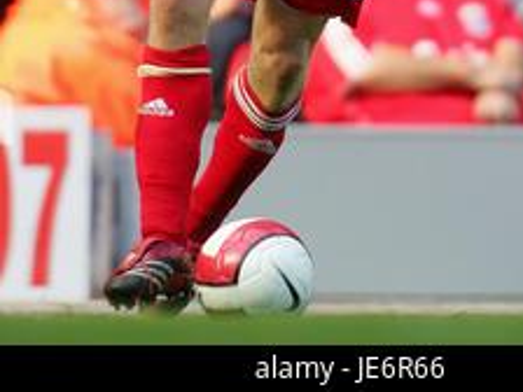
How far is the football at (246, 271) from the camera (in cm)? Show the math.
Opposite edges: (195, 265), (313, 265)
Actual span ≈ 27.4 cm
Span in pixels = 313 − 195 = 118 px
Focal length ≈ 5250 px
Depth = focal length × actual span / span in pixels = 5250 × 27.4 / 118 = 1219.1 cm
